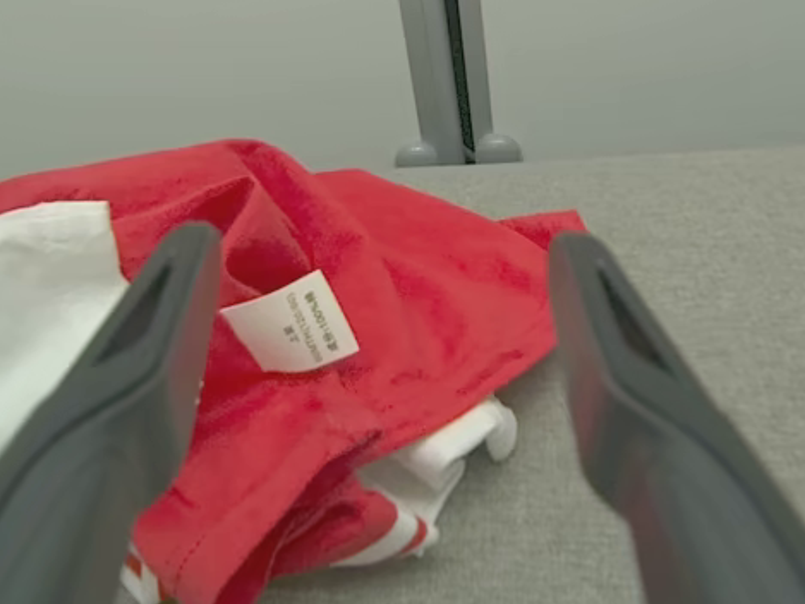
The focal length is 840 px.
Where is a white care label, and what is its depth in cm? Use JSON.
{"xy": [296, 330], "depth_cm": 22.4}
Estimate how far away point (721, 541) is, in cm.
6.6
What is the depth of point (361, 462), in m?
0.200
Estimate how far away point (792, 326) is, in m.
0.272
